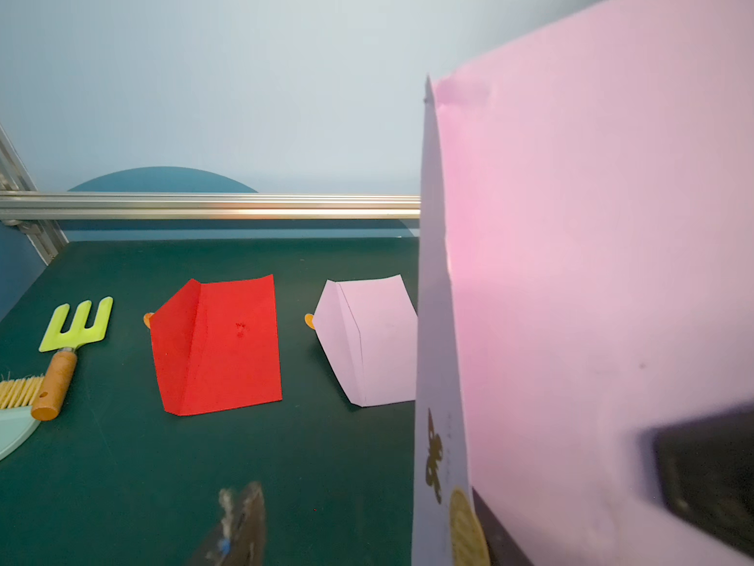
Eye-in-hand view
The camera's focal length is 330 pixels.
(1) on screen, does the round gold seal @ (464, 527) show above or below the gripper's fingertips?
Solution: below
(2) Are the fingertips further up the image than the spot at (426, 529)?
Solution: yes
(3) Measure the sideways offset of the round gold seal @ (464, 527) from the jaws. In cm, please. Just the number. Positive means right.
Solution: +2.4
